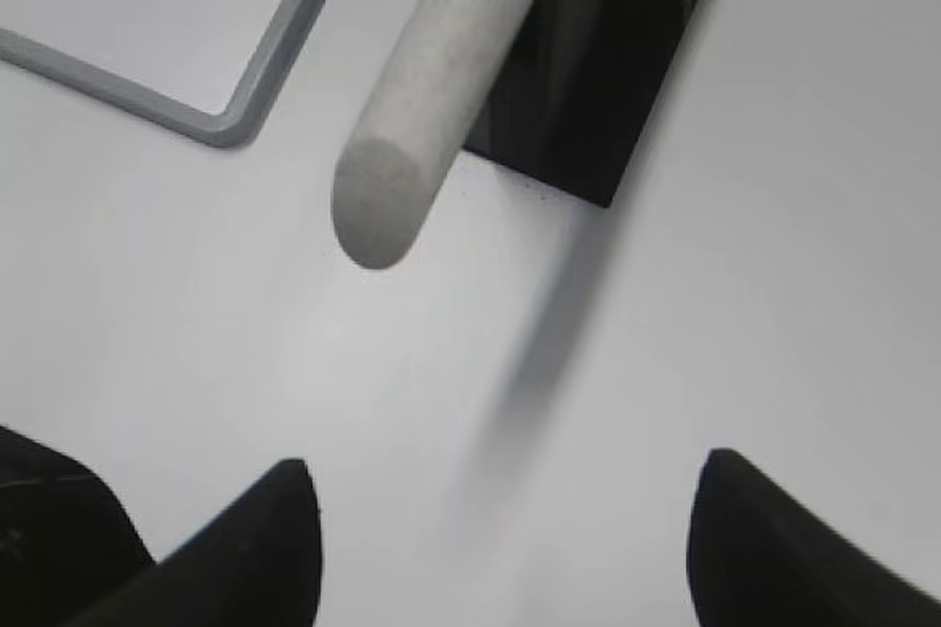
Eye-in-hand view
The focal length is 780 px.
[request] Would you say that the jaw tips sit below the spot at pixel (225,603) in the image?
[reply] No.
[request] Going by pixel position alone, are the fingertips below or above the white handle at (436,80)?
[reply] The fingertips appear below the white handle at (436,80) in the shot.
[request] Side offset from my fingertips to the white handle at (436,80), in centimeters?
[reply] Just about 1.2 centimeters to the left.
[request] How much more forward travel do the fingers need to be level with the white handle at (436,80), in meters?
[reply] That'd be 0.049 meters.
